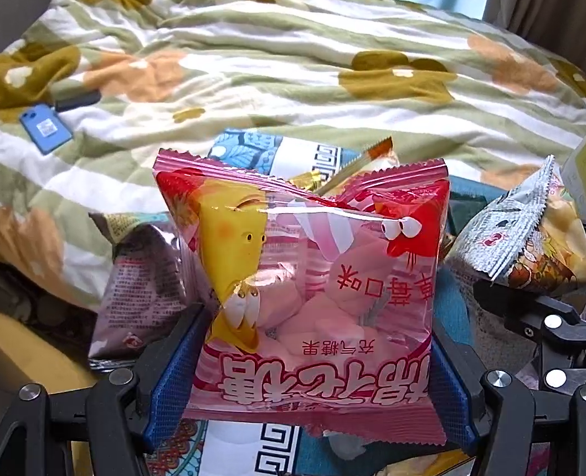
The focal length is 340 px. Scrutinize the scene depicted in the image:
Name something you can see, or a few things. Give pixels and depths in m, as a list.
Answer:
- pink marshmallow bag (307, 294): 0.086 m

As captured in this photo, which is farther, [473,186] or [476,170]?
[476,170]

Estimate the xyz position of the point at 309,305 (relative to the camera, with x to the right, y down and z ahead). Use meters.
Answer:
(0.004, 0.017, 0.087)

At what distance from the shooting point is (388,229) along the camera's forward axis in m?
0.086

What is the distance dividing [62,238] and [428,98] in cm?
71.9

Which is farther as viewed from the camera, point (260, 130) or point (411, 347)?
point (260, 130)

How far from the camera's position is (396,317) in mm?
88

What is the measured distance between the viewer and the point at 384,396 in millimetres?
94

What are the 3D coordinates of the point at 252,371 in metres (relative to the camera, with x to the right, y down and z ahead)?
(-0.012, 0.038, 0.092)

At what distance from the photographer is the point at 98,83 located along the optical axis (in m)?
0.594

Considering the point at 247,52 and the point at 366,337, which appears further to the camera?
the point at 247,52

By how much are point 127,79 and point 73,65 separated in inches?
5.64

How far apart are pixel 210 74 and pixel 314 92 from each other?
225mm

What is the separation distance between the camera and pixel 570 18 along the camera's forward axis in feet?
2.533

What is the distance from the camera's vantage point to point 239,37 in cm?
69.0

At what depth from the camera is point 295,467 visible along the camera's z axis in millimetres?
187

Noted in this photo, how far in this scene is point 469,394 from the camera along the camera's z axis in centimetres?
6.7

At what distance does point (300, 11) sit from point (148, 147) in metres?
0.529
